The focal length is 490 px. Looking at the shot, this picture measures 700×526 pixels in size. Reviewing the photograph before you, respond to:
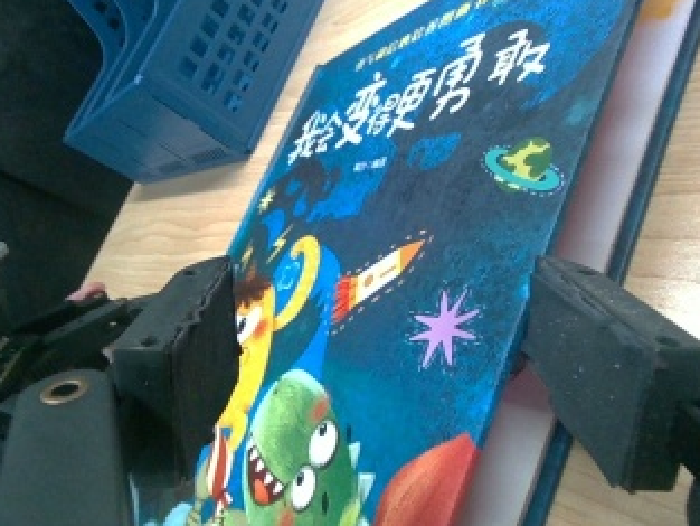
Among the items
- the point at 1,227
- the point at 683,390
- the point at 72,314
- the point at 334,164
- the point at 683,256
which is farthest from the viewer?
the point at 1,227

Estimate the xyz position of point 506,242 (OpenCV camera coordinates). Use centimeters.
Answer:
(3.9, -0.5, 12.3)

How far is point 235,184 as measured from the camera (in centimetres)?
34.4

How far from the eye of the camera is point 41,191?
1107mm

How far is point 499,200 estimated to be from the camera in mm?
137

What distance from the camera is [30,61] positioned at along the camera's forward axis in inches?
42.37

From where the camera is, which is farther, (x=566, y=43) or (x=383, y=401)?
(x=566, y=43)

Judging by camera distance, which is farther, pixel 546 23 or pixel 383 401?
pixel 546 23

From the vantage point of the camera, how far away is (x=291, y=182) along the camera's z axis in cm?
26.1

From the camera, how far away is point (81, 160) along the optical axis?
1.162m

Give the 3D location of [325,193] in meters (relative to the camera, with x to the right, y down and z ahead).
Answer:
(-0.012, -0.033, 0.228)

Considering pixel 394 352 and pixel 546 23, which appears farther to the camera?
pixel 546 23

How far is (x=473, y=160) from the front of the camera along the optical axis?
16.3cm

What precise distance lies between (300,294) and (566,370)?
5.12 inches

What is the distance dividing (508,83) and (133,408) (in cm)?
15.6

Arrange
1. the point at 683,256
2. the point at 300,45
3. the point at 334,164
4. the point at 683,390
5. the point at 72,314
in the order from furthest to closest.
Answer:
1. the point at 300,45
2. the point at 72,314
3. the point at 334,164
4. the point at 683,256
5. the point at 683,390

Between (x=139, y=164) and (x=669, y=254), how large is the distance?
450mm

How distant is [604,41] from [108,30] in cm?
52.4

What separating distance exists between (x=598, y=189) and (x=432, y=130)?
0.074m

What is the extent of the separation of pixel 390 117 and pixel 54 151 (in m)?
1.170

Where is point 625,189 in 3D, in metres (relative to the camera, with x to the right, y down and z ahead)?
(0.076, -0.020, 0.135)

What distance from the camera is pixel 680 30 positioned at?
14.5 centimetres

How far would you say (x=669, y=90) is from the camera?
14.1 centimetres
